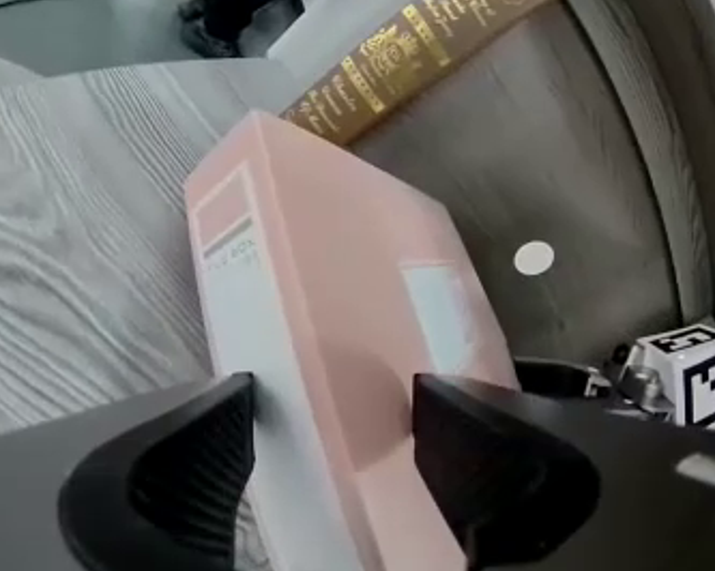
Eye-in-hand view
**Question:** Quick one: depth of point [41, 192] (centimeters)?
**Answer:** 8.7 cm

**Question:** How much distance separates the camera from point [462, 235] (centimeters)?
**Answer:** 39.4 cm

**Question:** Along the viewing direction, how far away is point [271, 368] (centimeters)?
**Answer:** 9.3 cm

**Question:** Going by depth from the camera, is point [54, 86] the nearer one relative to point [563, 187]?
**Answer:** yes

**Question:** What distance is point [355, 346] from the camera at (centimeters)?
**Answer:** 10.1 cm

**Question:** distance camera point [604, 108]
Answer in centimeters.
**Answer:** 26.6 cm

